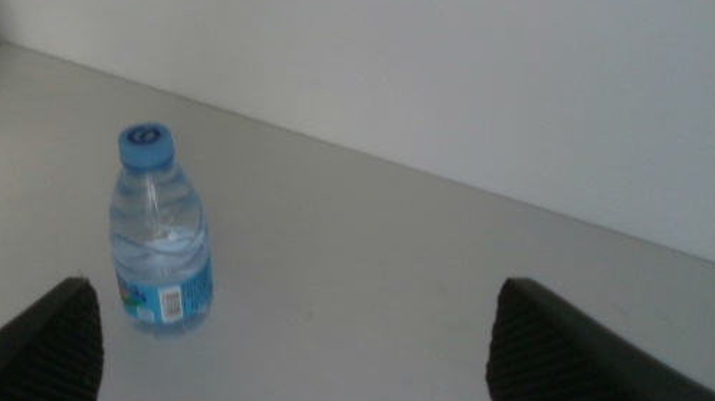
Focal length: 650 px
Do we move right or left to line up with the bottle?
Left
Along the tool's pointing axis, how far past the tip is the blue cap? Round it.
Approximately 25 cm
Is the blue cap on the gripper's right or left side?
Left
find the forward offset of the bottle from the fingertips along the tool axis
Round it.
Approximately 25 cm
